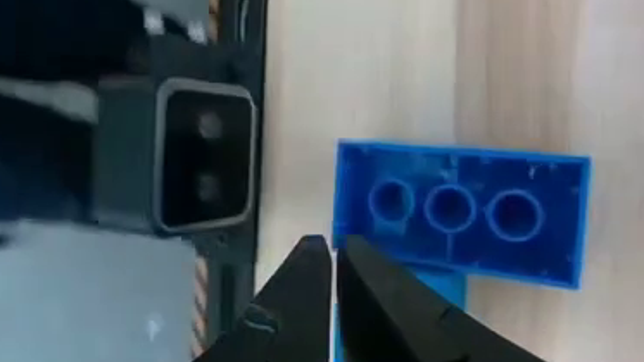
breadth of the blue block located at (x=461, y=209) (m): 0.034
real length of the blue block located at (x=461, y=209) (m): 0.069
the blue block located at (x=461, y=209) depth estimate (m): 0.159
